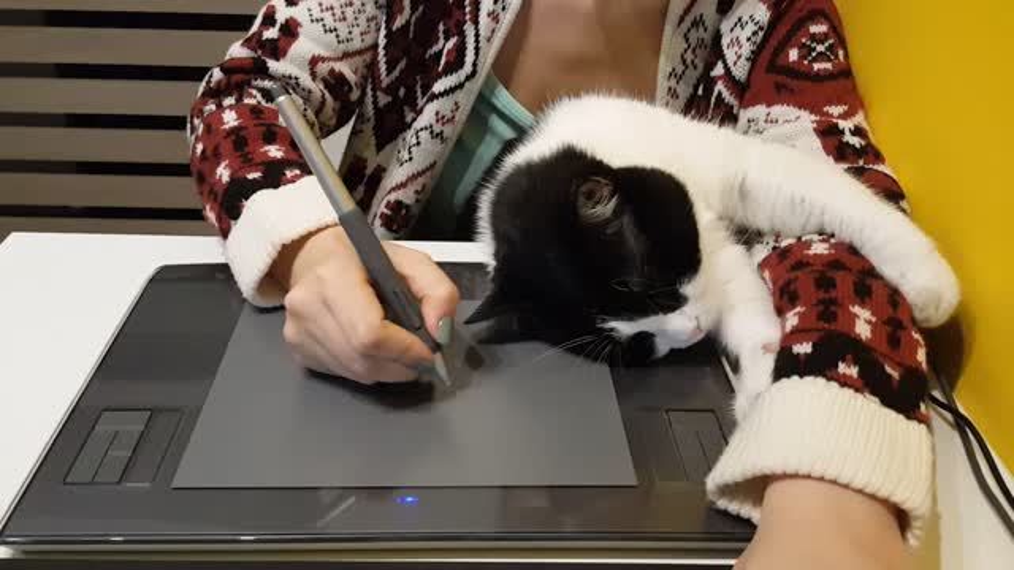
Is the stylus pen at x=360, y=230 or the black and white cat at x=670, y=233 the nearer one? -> The stylus pen.
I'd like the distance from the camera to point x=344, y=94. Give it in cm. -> Roughly 76.9 cm.
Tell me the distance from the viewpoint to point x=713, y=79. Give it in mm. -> Roughly 771 mm.
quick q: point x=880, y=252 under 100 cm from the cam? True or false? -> True.
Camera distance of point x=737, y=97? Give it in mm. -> Roughly 760 mm.
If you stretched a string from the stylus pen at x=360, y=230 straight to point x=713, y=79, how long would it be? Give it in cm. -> Roughly 26.7 cm.
